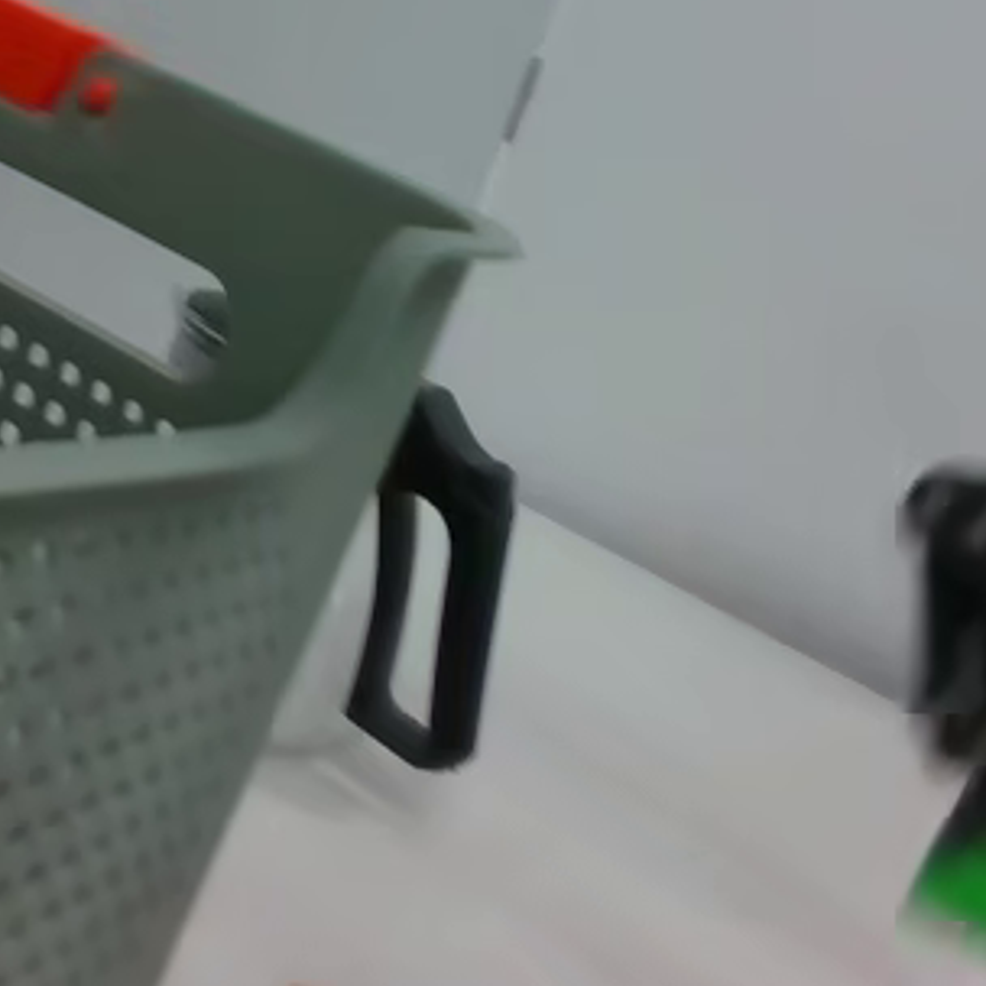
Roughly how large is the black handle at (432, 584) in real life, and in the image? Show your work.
Physical size: about 10.2 cm
Edges: (405, 760), (460, 414)
Size in the image = sqrt((460 - 405)^2 + (760 - 414)^2) = 350 px
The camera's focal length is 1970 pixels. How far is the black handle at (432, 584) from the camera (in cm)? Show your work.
Distance = focal length * physical size / size in the image = 1970 * 10.2 / 350 = 57.4 cm
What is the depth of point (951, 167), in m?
0.885
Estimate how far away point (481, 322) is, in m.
1.012
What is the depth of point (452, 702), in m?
0.571
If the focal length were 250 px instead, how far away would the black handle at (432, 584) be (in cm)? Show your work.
Distance = focal length * physical size / size in the image = 250 * 10.2 / 350 = 7.3 cm
